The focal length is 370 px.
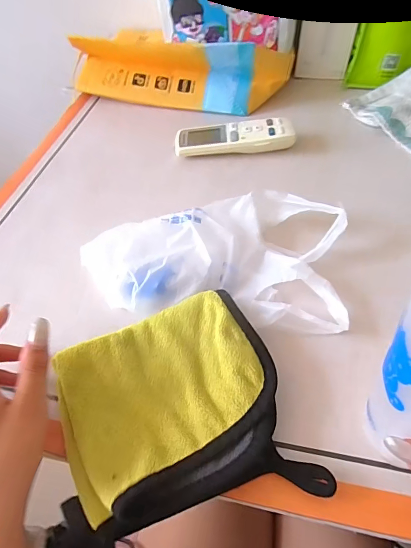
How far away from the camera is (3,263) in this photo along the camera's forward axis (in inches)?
14.85

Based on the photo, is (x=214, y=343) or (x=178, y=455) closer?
(x=178, y=455)

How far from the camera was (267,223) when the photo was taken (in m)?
0.384

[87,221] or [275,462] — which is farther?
[87,221]

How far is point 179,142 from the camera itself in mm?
476

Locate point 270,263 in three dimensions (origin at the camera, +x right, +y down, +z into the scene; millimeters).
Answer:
(62, -10, 346)

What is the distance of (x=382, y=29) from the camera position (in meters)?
0.513

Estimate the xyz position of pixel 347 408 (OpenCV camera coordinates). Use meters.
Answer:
(0.106, 0.101, 0.274)

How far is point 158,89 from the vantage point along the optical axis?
1.810ft

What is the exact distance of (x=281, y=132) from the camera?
0.458 meters

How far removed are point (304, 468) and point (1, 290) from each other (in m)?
0.307

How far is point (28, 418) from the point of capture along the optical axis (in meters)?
0.223

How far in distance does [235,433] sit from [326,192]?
293mm

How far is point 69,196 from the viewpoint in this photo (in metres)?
0.446

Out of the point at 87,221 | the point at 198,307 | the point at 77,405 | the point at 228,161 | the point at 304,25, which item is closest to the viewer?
the point at 77,405

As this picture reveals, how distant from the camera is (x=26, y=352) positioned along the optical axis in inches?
9.50

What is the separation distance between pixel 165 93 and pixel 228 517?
1.861ft

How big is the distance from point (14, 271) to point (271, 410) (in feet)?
0.924

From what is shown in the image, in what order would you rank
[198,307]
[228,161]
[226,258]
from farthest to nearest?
1. [228,161]
2. [226,258]
3. [198,307]

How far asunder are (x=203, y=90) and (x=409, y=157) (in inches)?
11.71

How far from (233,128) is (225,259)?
219 millimetres

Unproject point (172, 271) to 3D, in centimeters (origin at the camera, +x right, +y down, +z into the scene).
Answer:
(-3.0, -0.2, 32.9)

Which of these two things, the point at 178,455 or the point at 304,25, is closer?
the point at 178,455
